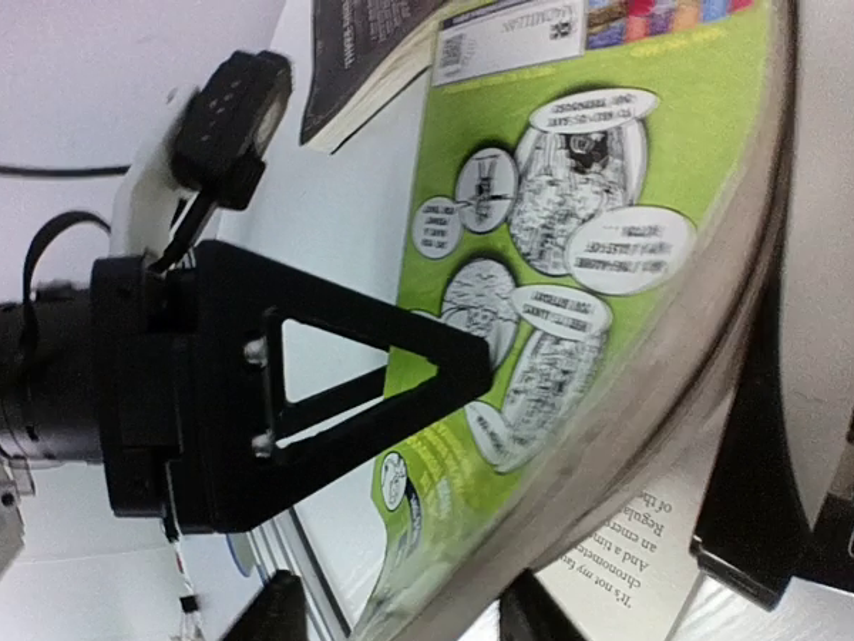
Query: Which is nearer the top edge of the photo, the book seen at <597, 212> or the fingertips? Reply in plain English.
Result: The book seen at <597, 212> is closer to the top edge than the fingertips.
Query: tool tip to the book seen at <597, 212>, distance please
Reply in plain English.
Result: The distance from the fingertips to the book seen at <597, 212> is 96 millimeters.
